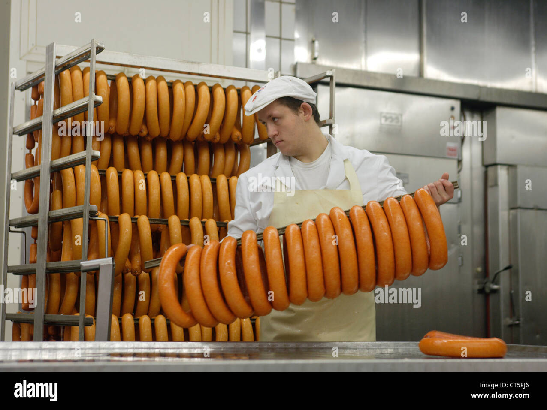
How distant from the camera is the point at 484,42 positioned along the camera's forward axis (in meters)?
4.87

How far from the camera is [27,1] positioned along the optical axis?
363cm

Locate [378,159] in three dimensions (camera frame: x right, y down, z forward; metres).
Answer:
(0.43, -0.19, 2.43)

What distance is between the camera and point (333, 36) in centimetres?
445

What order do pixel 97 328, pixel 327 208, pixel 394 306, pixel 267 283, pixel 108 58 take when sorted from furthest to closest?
pixel 394 306
pixel 108 58
pixel 327 208
pixel 267 283
pixel 97 328

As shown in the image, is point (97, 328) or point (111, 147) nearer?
point (97, 328)

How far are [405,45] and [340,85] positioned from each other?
69 centimetres

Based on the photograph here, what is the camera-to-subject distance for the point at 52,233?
114 inches

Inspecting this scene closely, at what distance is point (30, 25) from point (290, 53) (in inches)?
69.0

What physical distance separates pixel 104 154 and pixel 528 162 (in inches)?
136

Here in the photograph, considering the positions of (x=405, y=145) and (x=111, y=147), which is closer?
(x=111, y=147)

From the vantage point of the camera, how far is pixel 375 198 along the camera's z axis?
93.6 inches

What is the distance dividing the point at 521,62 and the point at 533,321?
2137 millimetres

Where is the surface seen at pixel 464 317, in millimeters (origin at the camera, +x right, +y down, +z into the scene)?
(1462, 857, 4520)

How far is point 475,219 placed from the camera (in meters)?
4.70

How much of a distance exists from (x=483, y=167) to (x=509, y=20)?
4.18ft

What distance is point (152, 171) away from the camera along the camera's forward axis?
120 inches

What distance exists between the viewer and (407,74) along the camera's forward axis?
4.66 meters

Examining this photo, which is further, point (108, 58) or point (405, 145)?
point (405, 145)

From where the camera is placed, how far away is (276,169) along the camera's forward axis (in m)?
2.51

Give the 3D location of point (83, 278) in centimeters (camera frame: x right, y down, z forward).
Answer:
(-84, 33, 261)

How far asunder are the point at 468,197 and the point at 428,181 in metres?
0.43

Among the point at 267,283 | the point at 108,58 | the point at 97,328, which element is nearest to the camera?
the point at 97,328
